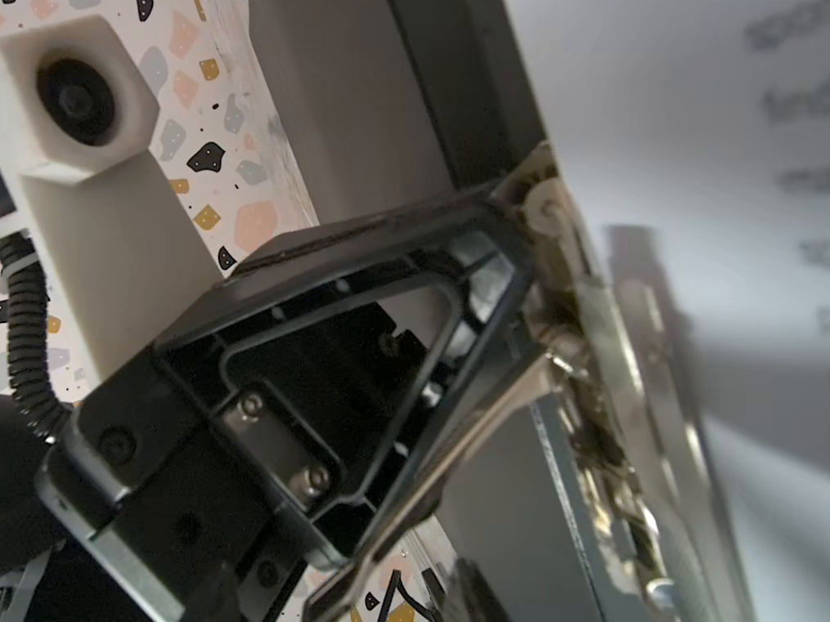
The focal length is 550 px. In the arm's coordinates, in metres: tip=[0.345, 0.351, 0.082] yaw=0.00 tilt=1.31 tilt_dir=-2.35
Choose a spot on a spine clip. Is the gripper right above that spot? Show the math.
Spine clip: at (647, 438)
Spot straight below the gripper: (603, 466)
Offset right in the picture: about -0.003 m
Offset up in the picture: about 0.018 m
Picture right, in the arm's axes = (cos(yaw), sin(yaw)) = (cos(0.00), sin(0.00)) = (1.000, 0.000)
Picture up, in the arm's axes = (-sin(yaw), cos(yaw)) = (0.000, 1.000)
Move = offset right * picture right + offset up * picture up = -0.003 * (1.000, 0.000) + 0.018 * (0.000, 1.000) = (-0.003, 0.018) m
New position = tip + move = (0.345, 0.351) + (-0.003, 0.018) = (0.342, 0.369) m
Length of the move = sqrt((-0.003)^2 + 0.018^2) = 0.018 m
Lined up (within 0.02 m)? 0.018 < 0.02, so yes
